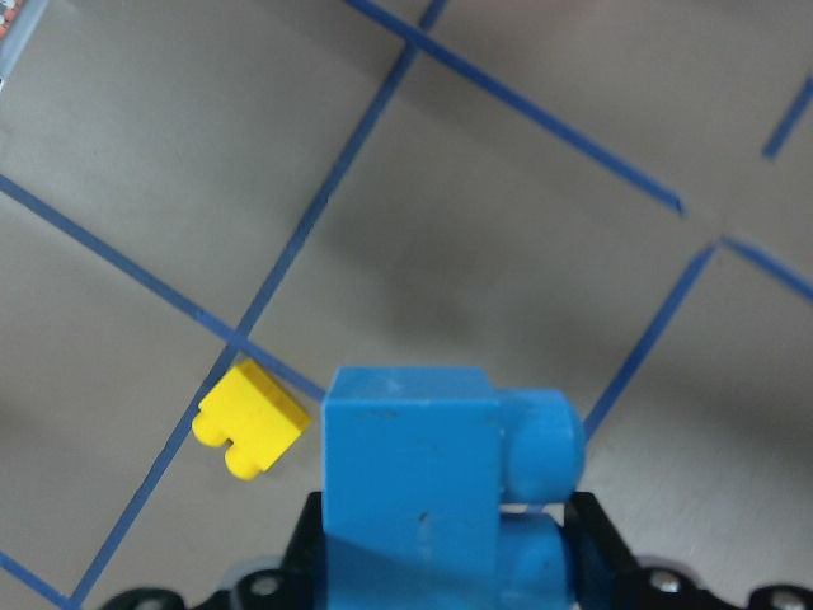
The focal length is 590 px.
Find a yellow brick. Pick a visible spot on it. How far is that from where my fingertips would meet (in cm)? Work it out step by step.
Where the fingertips would meet: pixel (455, 518), depth ≈ 16.0 cm
Yellow brick: pixel (247, 409), depth ≈ 39.5 cm
Ahead = object depth − fingertip depth = 39.5 − 16.0 = 23.5 cm
Right of the fingertips ≈ -12.2 cm
Down from the fingertips ≈ 1.1 cm
Total distance = √(ahead² + right² + down²) = √(23.5² + (-12.2)² + 1.1²) = 26.5 cm
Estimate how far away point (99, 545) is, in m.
0.441
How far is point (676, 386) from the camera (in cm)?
41.0
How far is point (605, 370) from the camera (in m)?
0.412
